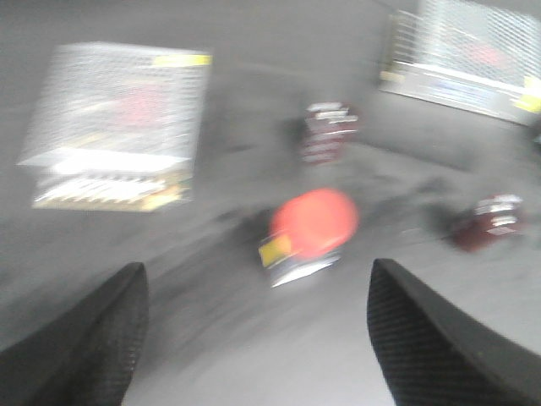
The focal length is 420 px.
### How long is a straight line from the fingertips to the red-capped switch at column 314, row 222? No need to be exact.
13 centimetres

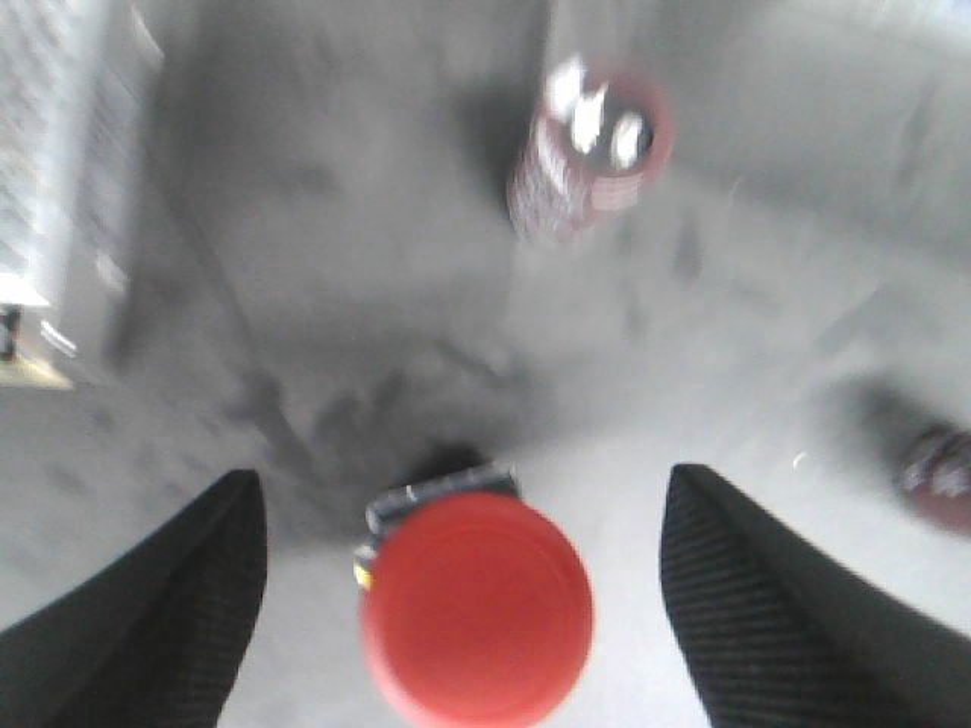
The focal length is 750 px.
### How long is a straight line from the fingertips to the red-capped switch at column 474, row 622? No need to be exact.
2 centimetres

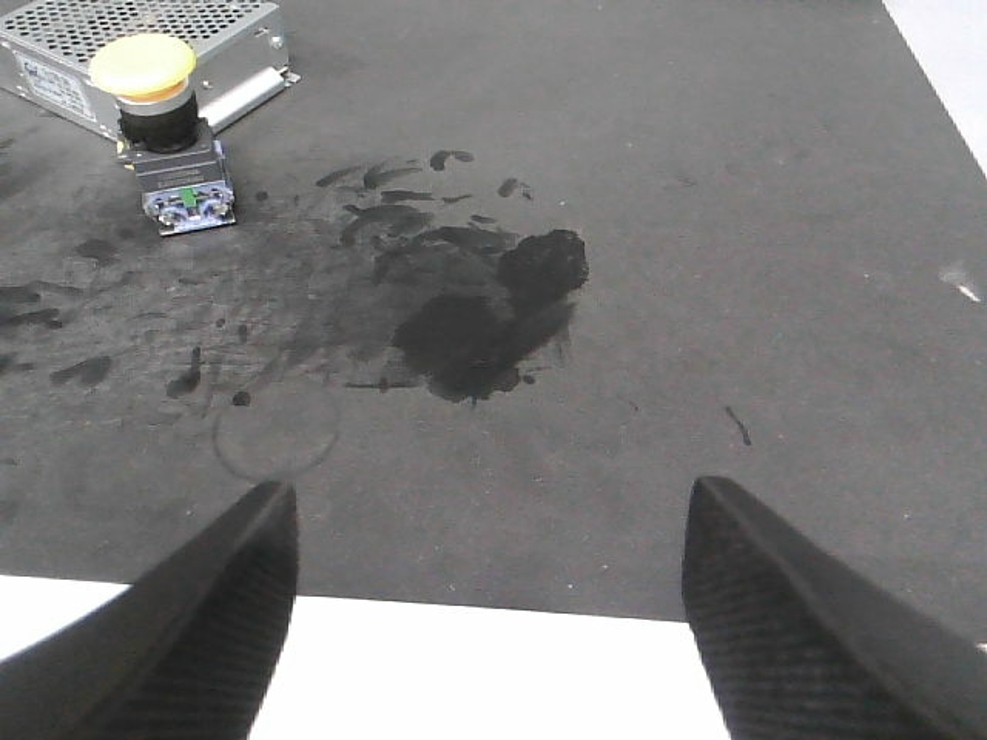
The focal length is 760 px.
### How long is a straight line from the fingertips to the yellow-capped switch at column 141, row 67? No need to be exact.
26 centimetres

